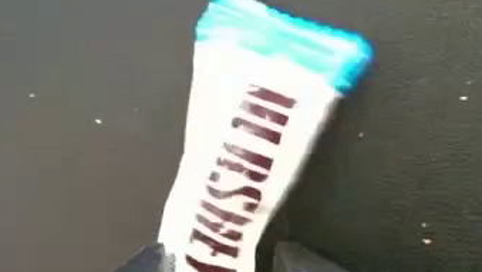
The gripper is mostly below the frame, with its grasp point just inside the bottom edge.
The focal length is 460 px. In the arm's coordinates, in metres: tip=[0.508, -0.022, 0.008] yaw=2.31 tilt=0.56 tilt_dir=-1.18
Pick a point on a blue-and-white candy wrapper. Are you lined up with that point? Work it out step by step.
Blue-and-white candy wrapper: pixel (249, 197)
Spot straight below the gripper: (228, 260)
Error right in the picture ≈ 0.007 m
Error up in the picture ≈ 0.017 m
Picture right, in the arm's axes = (cos(yaw), sin(yaw)) = (cos(2.31), sin(2.31)) = (-0.674, 0.739)
Picture up, in the arm's axes = (-sin(yaw), cos(yaw)) = (-0.739, -0.674)
Move = error right × picture right + error up × picture up = 0.007 × (-0.674, 0.739) + 0.017 × (-0.739, -0.674) = (-0.017, -0.006) m
Goal = tip + move = (0.508, -0.022) + (-0.017, -0.006) = (0.491, -0.028) m
Distance to move = √((-0.017)² + (-0.006)²) = 0.018 m
Lined up (within 0.02 m)? 0.018 < 0.02, so yes
